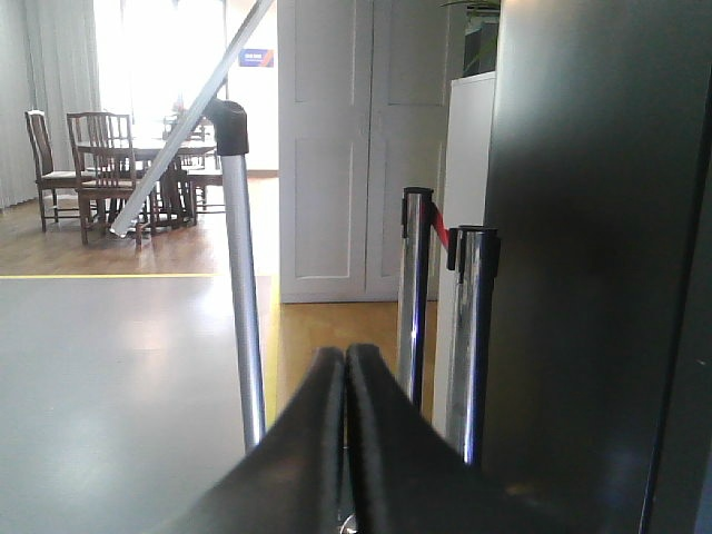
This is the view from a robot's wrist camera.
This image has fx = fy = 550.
Prompt: Compare the depth of the spot at (196, 447) and the spot at (283, 313); which is closer to the camera?
Response: The spot at (196, 447).

Prompt: Let me know the depth of the spot at (672, 456). Give it in metres.
Response: 0.61 metres.

Prompt: The spot at (474, 363) farther than the spot at (670, 238) by, in metres?
Response: 0.25 metres.

Prompt: Is the spot at (109, 377) in front of the spot at (196, 480), as seen from the camera? Return a boolean.
Response: False

Prompt: Distance, the spot at (196, 480) to the spot at (109, 377), in metres?
Response: 0.76 metres.

Prompt: distance from the spot at (196, 447) to the spot at (670, 238), in metres?
Response: 1.54 metres.

